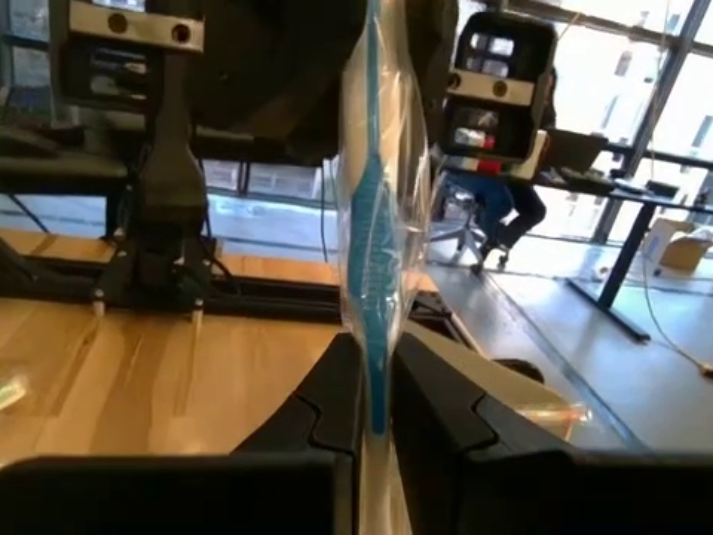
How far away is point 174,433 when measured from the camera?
0.392 m

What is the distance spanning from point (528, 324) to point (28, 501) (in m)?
2.897

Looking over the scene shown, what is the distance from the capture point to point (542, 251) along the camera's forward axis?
3768mm

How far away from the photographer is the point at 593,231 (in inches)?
155.29

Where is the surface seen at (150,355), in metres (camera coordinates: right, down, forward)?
(-0.209, 0.089, 0.477)

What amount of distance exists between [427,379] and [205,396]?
405mm

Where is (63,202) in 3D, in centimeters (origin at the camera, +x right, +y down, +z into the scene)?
(-50.3, -11.1, 79.6)

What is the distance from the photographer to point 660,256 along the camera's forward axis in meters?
3.850

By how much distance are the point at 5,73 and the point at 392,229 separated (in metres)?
3.924

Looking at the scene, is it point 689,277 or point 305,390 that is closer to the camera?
point 305,390

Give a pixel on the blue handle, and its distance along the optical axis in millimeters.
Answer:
(366, 320), 96 millimeters

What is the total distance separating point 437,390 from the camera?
0.076 metres

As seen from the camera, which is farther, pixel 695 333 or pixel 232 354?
pixel 695 333

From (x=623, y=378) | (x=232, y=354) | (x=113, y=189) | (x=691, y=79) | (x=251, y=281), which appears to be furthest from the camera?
(x=691, y=79)

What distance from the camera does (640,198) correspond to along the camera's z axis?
2445mm

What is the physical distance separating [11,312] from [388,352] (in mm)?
544

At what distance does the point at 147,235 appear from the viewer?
531mm

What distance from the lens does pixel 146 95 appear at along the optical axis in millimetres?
167
